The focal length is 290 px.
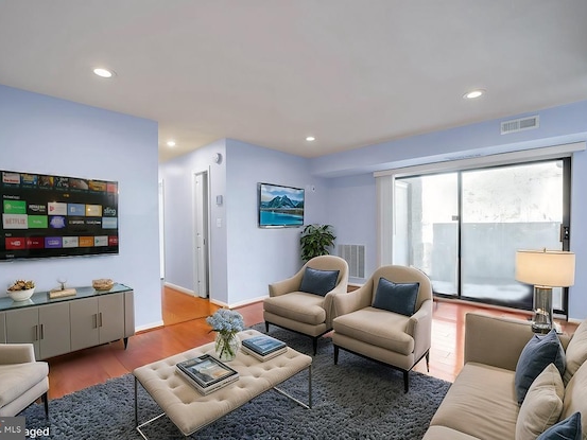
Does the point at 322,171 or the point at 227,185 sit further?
the point at 322,171

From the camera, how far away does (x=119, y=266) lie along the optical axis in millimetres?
3443

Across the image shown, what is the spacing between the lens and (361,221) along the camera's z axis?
19.1 feet

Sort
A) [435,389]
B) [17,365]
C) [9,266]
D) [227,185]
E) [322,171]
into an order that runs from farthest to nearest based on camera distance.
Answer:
1. [322,171]
2. [227,185]
3. [9,266]
4. [435,389]
5. [17,365]

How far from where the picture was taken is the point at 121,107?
10.8 ft

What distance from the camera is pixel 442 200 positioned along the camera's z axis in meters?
4.95

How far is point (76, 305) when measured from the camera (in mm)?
2805

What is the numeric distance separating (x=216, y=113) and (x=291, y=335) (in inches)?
110

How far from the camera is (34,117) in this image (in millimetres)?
2897

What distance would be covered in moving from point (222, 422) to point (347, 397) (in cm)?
94

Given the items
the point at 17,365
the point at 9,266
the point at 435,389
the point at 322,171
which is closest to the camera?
the point at 17,365

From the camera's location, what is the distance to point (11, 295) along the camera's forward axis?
2.59 metres

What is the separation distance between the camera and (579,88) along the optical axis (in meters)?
2.84

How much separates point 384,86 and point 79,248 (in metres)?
3.55

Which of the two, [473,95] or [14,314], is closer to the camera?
[14,314]

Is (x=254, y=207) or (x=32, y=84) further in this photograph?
(x=254, y=207)

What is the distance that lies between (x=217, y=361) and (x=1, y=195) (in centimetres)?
258

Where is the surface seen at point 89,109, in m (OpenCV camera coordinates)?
(-2.25, -1.22, 3.23)

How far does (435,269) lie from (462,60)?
143 inches

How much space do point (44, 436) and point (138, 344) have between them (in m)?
1.44

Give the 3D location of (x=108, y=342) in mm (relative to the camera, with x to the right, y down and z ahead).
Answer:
(-1941, 1294, 3080)

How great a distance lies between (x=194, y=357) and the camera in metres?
2.10

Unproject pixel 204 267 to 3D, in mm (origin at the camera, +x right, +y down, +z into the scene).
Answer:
(-1574, 842, 5167)
